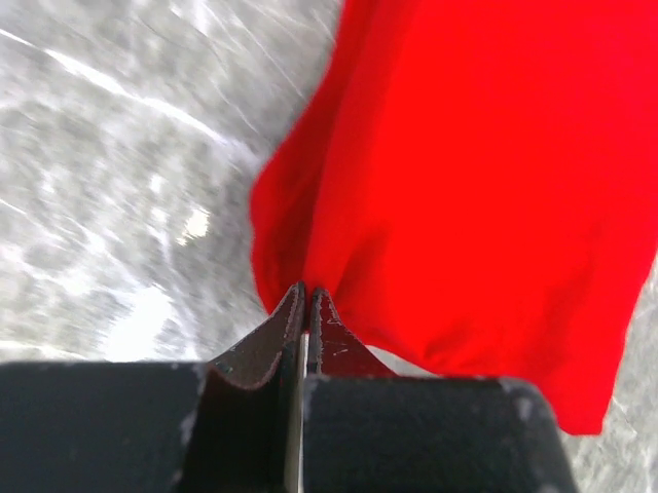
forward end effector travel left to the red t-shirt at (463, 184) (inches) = 3.1
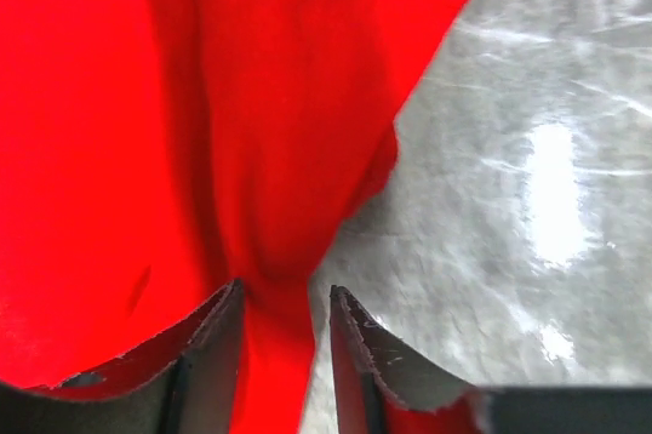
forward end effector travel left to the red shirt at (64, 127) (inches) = 2.2
